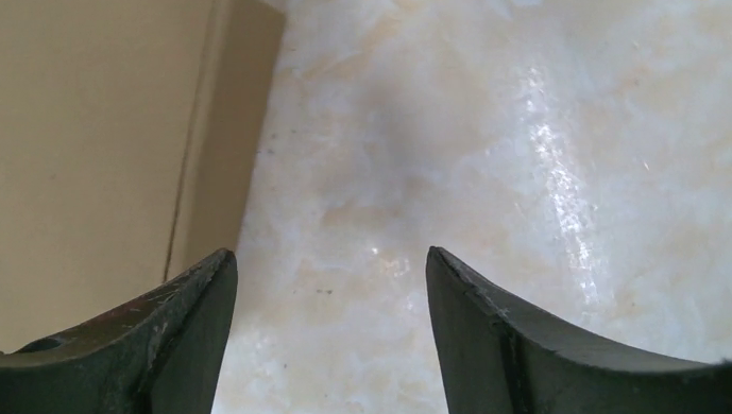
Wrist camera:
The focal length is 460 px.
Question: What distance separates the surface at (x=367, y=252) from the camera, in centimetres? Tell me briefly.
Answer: Roughly 22.6cm from the viewpoint.

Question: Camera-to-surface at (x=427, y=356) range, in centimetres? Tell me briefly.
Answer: Maybe 23.3cm.

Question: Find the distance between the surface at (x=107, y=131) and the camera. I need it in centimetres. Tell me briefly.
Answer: About 16.6cm from the camera.

